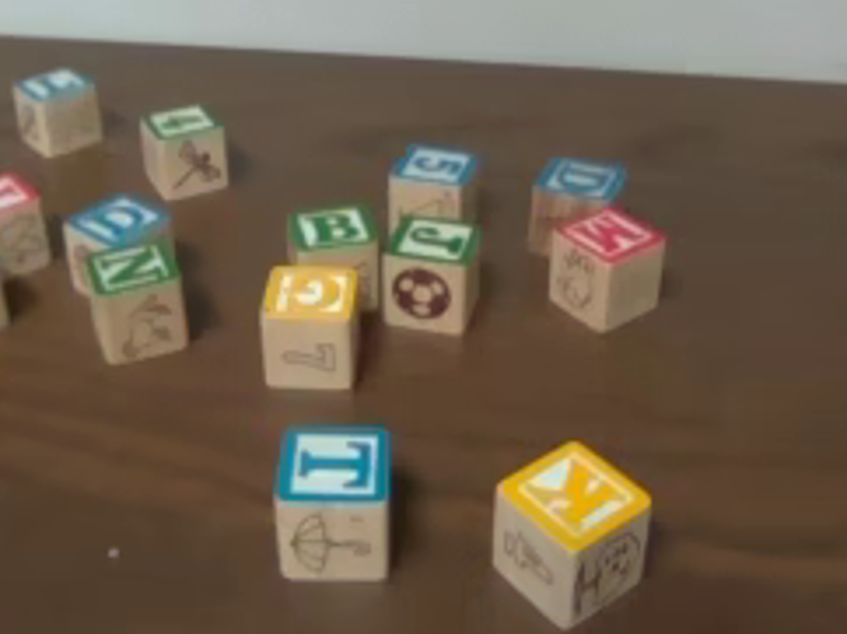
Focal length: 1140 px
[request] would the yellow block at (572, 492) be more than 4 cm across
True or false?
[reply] false
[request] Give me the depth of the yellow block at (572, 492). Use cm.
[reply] 29.9 cm
